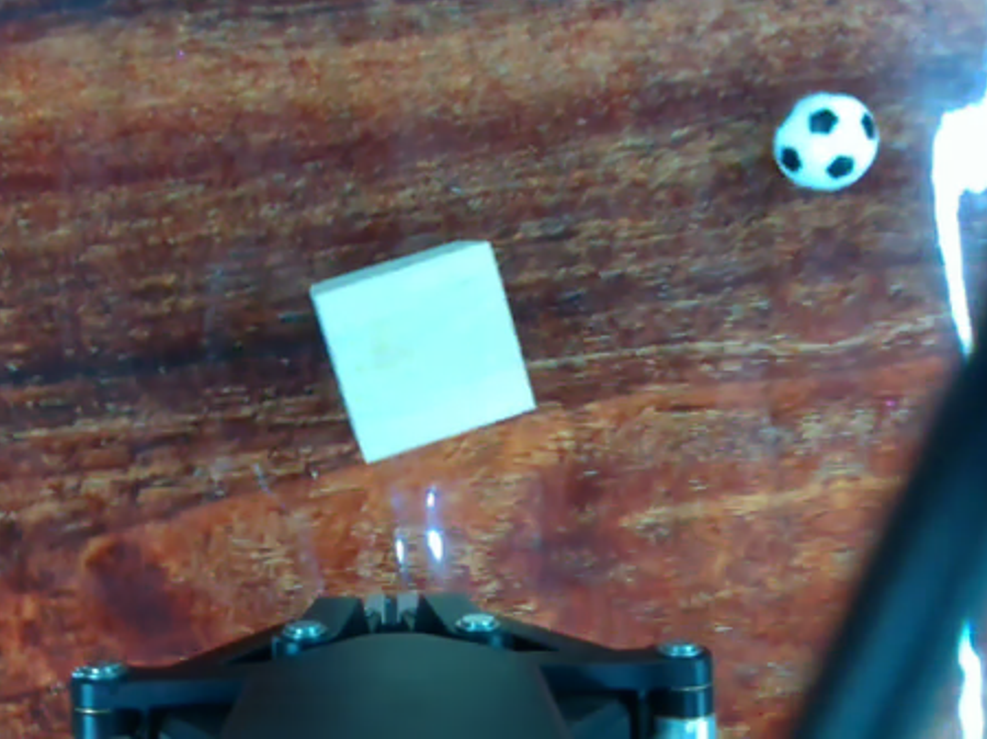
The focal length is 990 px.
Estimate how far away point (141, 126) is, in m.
0.368
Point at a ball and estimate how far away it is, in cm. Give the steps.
Pixel: (825, 134)
Edge pixels: (791, 115), (865, 170)
Size in pixels = √((865 − 791)² + (170 − 115)²) = 92 px
Actual size ≈ 3.4 cm
Depth = focal length × actual size ÷ size in pixels = 990 × 3.4 ÷ 92 = 36.6 cm
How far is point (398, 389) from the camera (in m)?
0.331
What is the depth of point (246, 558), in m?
0.392
